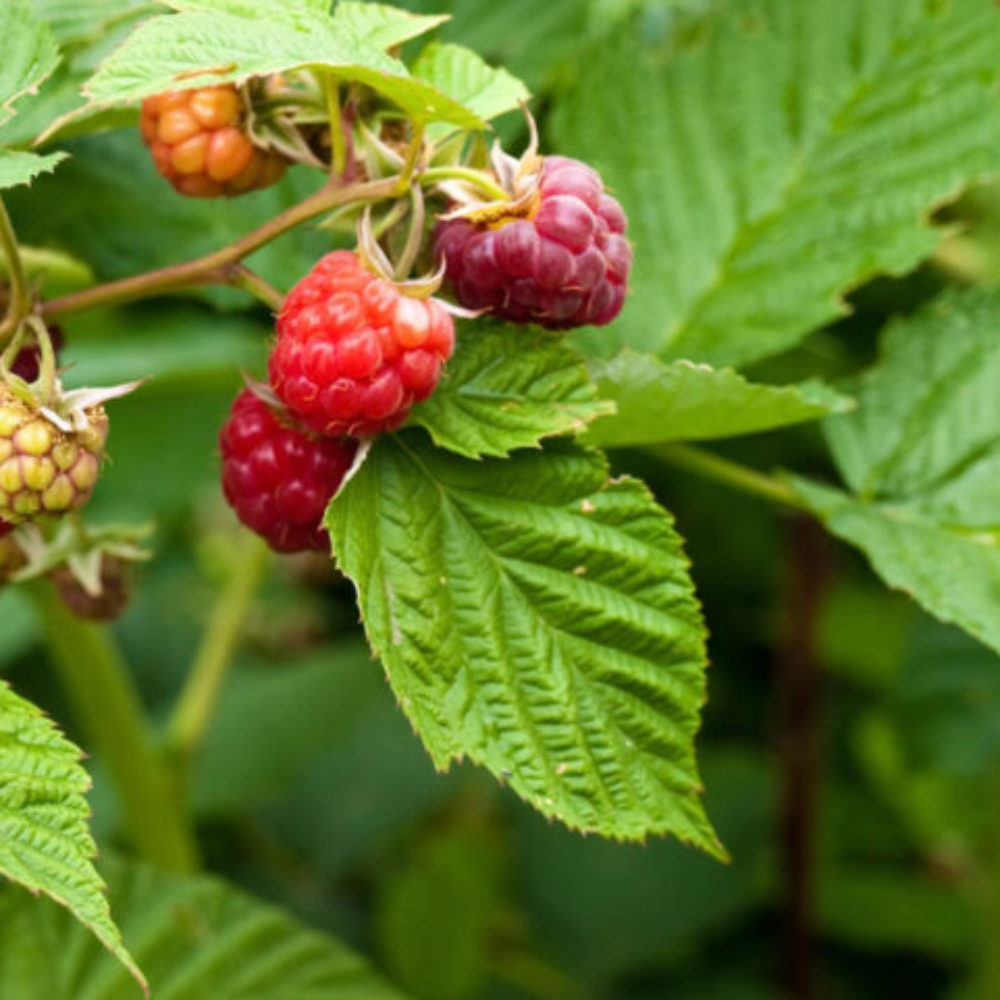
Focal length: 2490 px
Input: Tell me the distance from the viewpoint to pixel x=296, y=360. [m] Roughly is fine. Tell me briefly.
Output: 0.22 m, roughly.
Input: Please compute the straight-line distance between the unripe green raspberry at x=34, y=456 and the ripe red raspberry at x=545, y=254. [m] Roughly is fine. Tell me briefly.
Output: It's about 0.05 m.
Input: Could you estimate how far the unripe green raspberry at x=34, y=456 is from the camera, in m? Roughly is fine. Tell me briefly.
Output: The depth is 0.22 m.
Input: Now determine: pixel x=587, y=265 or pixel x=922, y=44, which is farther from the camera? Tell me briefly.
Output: Pixel x=922, y=44 is further.
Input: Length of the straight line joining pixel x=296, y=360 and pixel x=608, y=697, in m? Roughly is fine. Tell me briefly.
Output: Looks like 0.04 m.
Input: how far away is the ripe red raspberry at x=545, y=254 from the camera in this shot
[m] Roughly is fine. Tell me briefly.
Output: I'd say 0.22 m.
